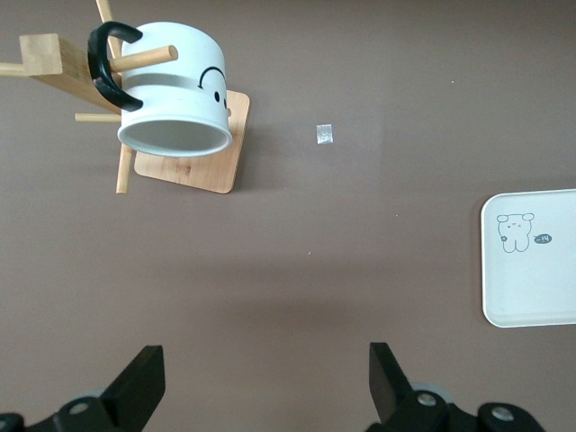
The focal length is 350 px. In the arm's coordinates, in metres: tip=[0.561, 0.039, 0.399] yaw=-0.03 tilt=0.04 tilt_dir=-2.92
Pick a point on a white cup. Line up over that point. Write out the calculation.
White cup: pixel (173, 101)
Going straight down, the gripper lands at: (293, 233)
Error right in the image ~ -0.082 m
Error up in the image ~ 0.145 m
Image right, in the arm's axes = (cos(yaw), sin(yaw)) = (cos(-0.03), sin(-0.03)) = (1.000, -0.030)
Image up, in the arm's axes = (-sin(yaw), cos(yaw)) = (0.030, 1.000)
Move = error right * image right + error up * image up = -0.082 * (1.000, -0.030) + 0.145 * (0.030, 1.000) = (-0.078, 0.147) m
Target = tip + move = (0.561, 0.039) + (-0.078, 0.147) = (0.483, 0.186) m
Length of the move = sqrt((-0.078)**2 + 0.147**2) = 0.166 m
Lined up already (within 0.02 m)? 0.166 >= 0.02, so no
